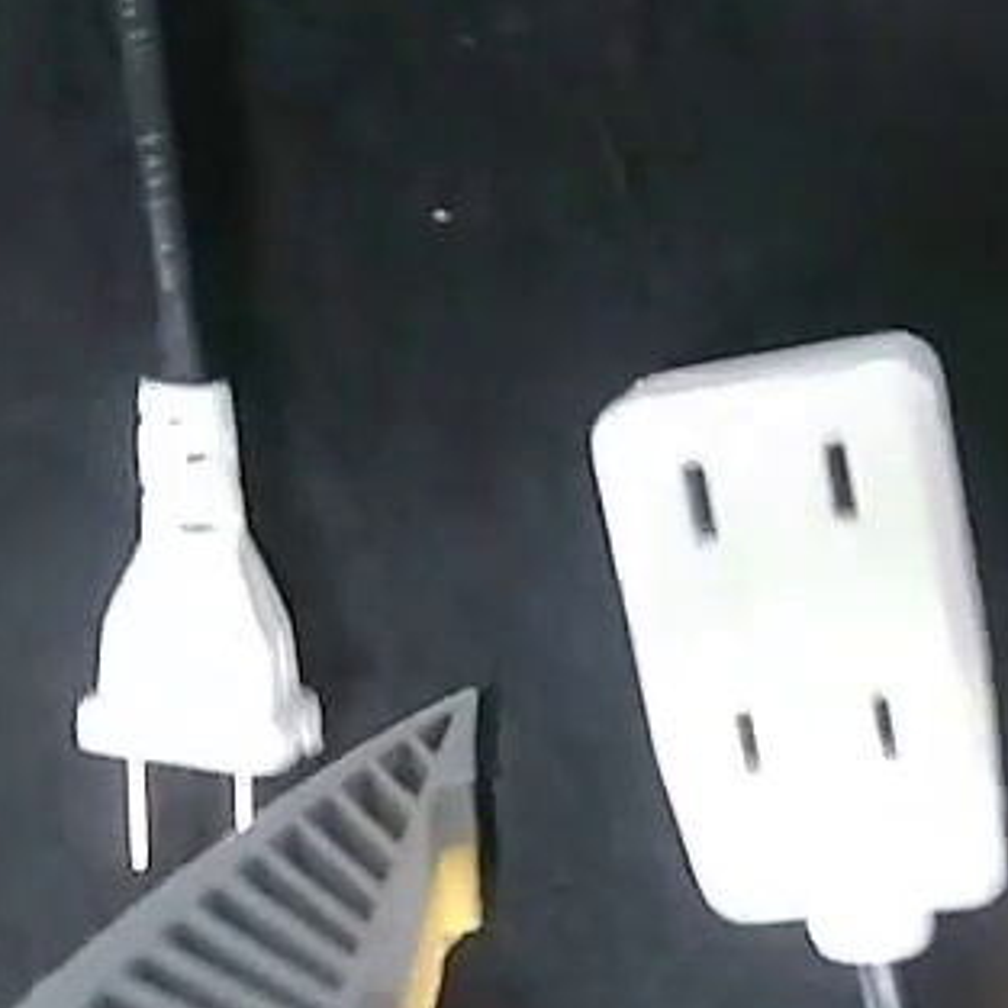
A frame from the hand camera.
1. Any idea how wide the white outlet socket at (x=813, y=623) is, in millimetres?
about 32 millimetres
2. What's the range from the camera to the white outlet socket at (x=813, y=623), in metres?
about 0.133 metres
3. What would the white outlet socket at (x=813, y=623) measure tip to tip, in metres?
about 0.059 metres
